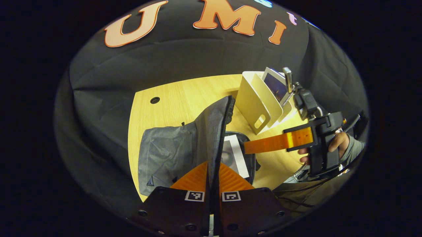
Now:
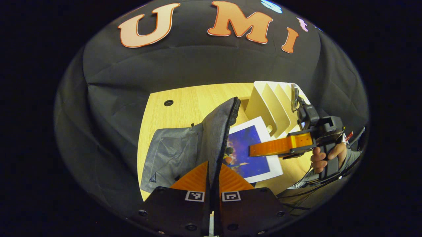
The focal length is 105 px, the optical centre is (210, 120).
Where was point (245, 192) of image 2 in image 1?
on the gripper
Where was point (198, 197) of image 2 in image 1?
on the gripper
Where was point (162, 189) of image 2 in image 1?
on the gripper
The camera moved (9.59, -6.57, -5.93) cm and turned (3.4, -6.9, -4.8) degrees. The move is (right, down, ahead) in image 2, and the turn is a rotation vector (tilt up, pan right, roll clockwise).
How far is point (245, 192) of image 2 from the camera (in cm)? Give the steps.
Same point in image 1: it moves with the camera, so can't triangulate
Depth ≈ 6.1 cm
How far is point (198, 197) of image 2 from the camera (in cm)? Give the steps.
Same point in image 1: it moves with the camera, so can't triangulate
Depth ≈ 5.6 cm
